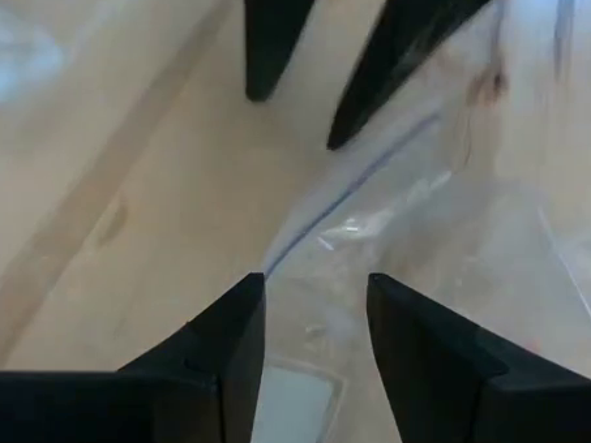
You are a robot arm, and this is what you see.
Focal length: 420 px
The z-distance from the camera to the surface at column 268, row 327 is 14.0 centimetres.
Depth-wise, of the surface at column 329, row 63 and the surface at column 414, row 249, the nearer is the surface at column 414, row 249.
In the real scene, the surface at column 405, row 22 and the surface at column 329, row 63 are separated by 8.3 centimetres, point to point.
